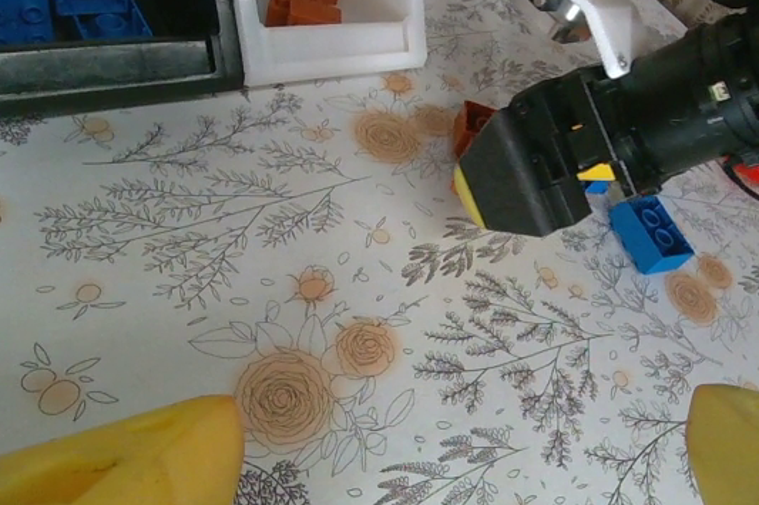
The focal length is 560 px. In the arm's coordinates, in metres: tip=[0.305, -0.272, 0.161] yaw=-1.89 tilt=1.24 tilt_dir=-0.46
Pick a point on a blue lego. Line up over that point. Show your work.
Blue lego: at (652, 232)
Going straight down, the gripper lands: below the picture
Gap right in the picture ≈ 0.182 m
Gap up in the picture ≈ 0.196 m
Picture right, in the arm's axes = (cos(yaw), sin(yaw)) = (cos(-1.89), sin(-1.89)) = (-0.314, -0.949)
Picture up, in the arm's axes = (-sin(yaw), cos(yaw)) = (0.949, -0.314)
Move = gap right × picture right + gap up × picture up = 0.182 × (-0.314, -0.949) + 0.196 × (0.949, -0.314) = (0.129, -0.234) m
Target = tip + move = (0.305, -0.272) + (0.129, -0.234) = (0.434, -0.506) m
Distance to move = √(0.129² + (-0.234)²) = 0.267 m
Lined up already (within 0.02 m)? 0.267 ≥ 0.02, so no
